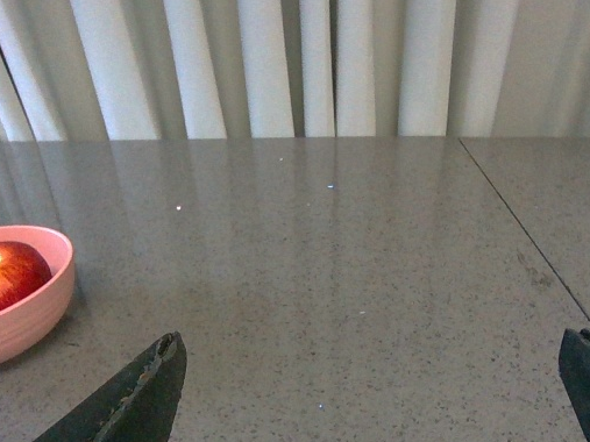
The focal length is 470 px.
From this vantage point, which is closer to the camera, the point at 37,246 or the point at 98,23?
the point at 37,246

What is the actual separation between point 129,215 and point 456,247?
13.66 inches

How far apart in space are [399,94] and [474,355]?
0.487 meters

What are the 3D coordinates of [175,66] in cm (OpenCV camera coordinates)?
(-17.4, -22.5, 69.2)

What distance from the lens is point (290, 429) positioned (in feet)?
0.867

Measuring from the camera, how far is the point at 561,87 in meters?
0.684

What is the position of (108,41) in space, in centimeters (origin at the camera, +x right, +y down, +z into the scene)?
(-25.8, -25.0, 66.5)

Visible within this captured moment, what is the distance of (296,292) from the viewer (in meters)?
0.380

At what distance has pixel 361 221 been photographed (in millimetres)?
481

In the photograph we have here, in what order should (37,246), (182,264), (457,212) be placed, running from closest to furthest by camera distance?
(37,246) < (182,264) < (457,212)

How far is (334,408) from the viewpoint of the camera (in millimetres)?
275

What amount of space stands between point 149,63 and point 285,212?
0.364 m

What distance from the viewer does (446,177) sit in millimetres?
572

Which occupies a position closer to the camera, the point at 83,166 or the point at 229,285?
the point at 229,285

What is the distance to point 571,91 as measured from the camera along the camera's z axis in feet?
2.256

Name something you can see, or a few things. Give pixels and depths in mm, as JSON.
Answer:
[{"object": "bowl", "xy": [6, 319], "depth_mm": 296}]

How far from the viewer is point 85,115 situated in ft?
2.465

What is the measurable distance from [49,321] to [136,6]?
0.504 m
